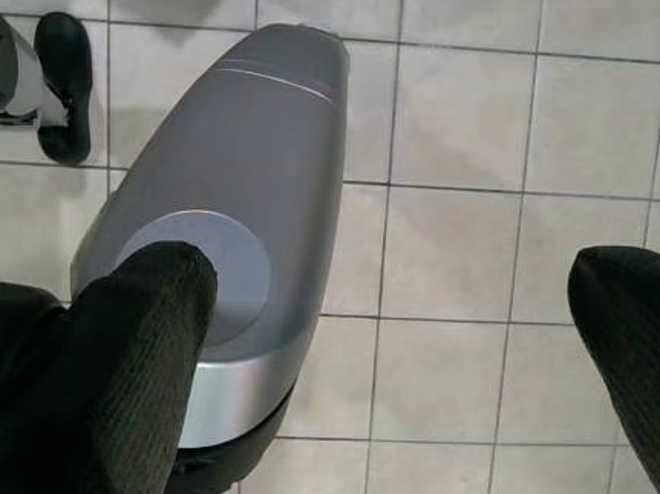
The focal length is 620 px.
**Question:** What's the distance to the spot at pixel (80, 305) from the camera position? Answer in a sentence.
**Answer:** In this image, the depth of the spot at pixel (80, 305) is roughly 7.9cm.

**Question:** Estimate the real-world distance between the spot at pixel (299, 35) and the spot at pixel (450, 208). Answer in a sentence.
**Answer:** The 3D distance between the spot at pixel (299, 35) and the spot at pixel (450, 208) comes to 46.3cm.

**Question:** Between the spot at pixel (228, 25) and the spot at pixel (299, 35), what's closest to the camera? Answer in a sentence.
**Answer:** Comparing the spot at pixel (228, 25) and the spot at pixel (299, 35), the smaller distance from the camera belongs to the spot at pixel (299, 35).

**Question:** In this picture, how far from the camera is the spot at pixel (450, 208)? Answer in a sentence.
**Answer:** Seen from the camera, the spot at pixel (450, 208) lies at a depth of 76.2cm.

**Question:** closer to camera: the spot at pixel (558, 11) or the spot at pixel (628, 429)? Answer in a sentence.
**Answer:** When the spot at pixel (558, 11) and the spot at pixel (628, 429) are compared by distance to the camera, the closer is the spot at pixel (628, 429).

